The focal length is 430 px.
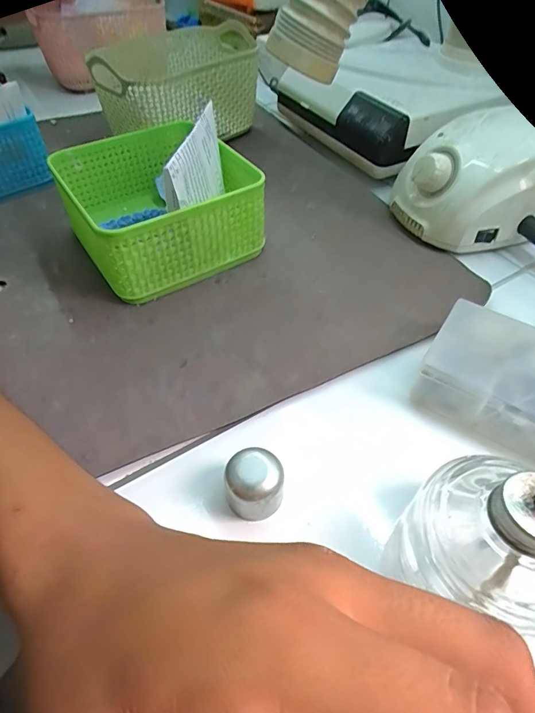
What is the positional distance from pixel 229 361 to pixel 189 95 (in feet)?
0.970

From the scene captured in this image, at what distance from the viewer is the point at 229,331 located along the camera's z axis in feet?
0.994

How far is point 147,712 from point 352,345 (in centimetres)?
23.7

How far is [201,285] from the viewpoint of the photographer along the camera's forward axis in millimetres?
338

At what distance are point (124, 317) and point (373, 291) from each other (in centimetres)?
18.6

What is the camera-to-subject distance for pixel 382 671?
0.085 m

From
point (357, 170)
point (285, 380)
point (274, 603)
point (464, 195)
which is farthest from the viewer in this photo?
point (357, 170)

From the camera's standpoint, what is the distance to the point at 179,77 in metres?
0.395

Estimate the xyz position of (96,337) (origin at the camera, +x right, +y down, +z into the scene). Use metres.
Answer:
(-0.118, -0.013, 0.300)

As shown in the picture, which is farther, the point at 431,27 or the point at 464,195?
the point at 431,27

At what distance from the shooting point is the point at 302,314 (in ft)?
1.032

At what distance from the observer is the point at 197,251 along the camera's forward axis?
1.044 ft

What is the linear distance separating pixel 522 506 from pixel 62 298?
31.4 centimetres

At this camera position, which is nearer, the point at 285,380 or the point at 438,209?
the point at 285,380

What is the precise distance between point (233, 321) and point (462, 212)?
7.84 inches

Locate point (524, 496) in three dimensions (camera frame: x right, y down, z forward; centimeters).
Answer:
(9.7, 5.3, 16.4)

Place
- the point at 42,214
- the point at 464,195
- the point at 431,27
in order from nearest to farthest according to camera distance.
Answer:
the point at 464,195 < the point at 42,214 < the point at 431,27

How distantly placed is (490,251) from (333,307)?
0.157 m

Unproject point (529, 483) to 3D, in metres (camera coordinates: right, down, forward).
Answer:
(0.101, 0.049, 0.168)

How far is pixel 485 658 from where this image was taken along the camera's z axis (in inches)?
3.85

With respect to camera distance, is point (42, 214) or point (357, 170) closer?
point (42, 214)

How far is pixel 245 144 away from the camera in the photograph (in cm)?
48.0

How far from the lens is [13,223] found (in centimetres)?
38.9
